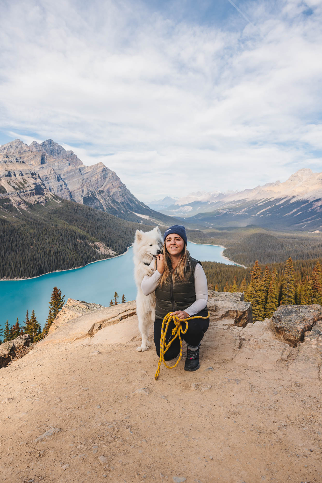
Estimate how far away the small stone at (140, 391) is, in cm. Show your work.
Endpoints: (132, 392), (148, 394)
Physical size ≈ 27.3 cm
Size in pixels = √((148 - 132)² + (394 - 392)²) = 16 px
Focal length ≈ 220 px
Distance = focal length × physical size / size in pixels = 220 × 27.3 / 16 = 375.4 cm
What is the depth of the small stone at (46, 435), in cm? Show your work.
Endpoints: (34, 442), (60, 428)
Physical size ≈ 38.2 cm
Size in pixels = √((60 - 34)² + (442 - 428)²) = 30 px
Distance = focal length × physical size / size in pixels = 220 × 38.2 / 30 = 280.1 cm
